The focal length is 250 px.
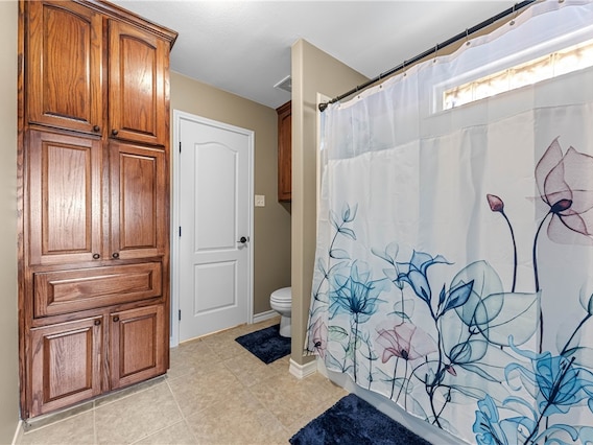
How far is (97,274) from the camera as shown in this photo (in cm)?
142

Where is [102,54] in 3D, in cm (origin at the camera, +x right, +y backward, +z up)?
(-118, -143, 102)

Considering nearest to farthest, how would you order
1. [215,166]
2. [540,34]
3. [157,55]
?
[540,34] → [157,55] → [215,166]

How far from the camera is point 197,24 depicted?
5.37 ft

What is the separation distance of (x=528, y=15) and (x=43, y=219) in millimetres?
2358

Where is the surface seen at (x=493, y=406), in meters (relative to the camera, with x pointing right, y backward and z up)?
(0.79, -1.06, -0.75)

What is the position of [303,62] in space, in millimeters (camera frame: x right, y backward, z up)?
(38, -1806, 1166)

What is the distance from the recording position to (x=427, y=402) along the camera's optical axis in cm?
124

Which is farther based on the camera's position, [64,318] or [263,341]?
[263,341]

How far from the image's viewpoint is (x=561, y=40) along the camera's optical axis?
0.92 meters

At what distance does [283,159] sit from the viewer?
291 centimetres

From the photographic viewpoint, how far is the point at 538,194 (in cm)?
95

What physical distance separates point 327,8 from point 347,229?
138 cm

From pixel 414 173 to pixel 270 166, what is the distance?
76.0 inches

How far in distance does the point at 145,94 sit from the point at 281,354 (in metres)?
2.23

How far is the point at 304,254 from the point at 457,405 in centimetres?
113

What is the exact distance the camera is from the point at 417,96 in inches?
50.0

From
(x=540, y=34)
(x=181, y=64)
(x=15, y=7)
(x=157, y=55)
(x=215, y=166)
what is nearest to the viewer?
(x=540, y=34)

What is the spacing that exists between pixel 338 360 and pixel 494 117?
1.54m

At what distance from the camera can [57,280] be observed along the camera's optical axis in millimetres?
1304

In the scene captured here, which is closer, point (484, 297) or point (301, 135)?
point (484, 297)

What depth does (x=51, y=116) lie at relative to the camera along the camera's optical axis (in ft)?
4.20

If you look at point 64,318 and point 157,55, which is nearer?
point 64,318
